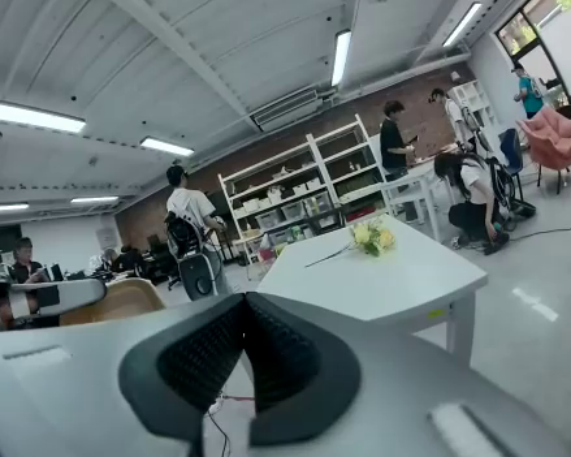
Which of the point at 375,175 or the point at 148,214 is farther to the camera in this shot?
the point at 148,214

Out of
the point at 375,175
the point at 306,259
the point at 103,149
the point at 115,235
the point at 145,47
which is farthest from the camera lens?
the point at 115,235

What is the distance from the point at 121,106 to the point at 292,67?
8.750ft

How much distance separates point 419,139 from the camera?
145.97 inches

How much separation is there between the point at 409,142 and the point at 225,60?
3.858 m

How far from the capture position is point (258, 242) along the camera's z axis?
4.024 metres

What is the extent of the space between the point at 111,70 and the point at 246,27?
1606 mm

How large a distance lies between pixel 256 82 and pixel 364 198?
2.784 m

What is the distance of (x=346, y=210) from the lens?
3642 millimetres

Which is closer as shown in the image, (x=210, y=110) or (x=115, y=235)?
(x=210, y=110)

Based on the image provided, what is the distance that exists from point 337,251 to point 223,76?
2.789 metres

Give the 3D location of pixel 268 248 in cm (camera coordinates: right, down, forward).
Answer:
(-32.7, 38.7, 389.8)

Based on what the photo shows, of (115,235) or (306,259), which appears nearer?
(306,259)

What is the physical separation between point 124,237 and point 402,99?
803.5 centimetres

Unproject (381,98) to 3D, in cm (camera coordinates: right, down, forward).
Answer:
(224.9, -275.4, 370.8)

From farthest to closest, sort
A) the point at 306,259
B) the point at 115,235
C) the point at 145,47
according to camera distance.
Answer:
the point at 115,235 > the point at 145,47 > the point at 306,259

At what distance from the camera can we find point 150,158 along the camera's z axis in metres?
3.391

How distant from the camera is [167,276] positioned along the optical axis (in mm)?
4292

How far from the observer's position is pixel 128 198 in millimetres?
4324

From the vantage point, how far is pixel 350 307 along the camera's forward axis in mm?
462

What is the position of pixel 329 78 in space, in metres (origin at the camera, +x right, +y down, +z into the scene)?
(0.963, -2.793, 3.163)

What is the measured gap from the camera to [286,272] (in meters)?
0.824

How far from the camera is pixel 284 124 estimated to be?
4039mm
